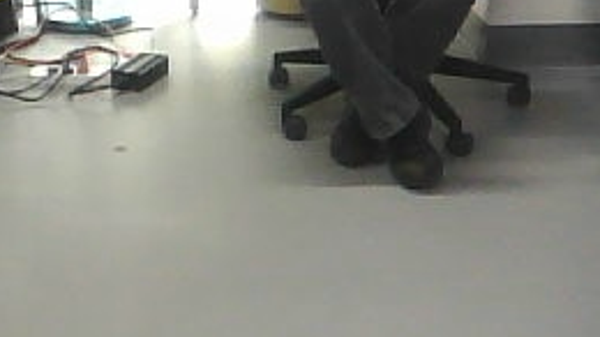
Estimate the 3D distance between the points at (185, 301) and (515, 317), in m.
0.55
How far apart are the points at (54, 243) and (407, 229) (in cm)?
68.5
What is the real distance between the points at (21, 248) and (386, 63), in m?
0.86
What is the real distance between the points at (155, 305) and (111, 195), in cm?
45.6
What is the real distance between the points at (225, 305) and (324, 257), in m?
0.23
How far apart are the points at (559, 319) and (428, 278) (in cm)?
25.3
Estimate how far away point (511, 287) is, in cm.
194.9
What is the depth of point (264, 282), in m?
2.02
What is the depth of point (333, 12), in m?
2.22
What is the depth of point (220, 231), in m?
2.21
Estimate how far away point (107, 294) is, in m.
1.95
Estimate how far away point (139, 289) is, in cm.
201.0
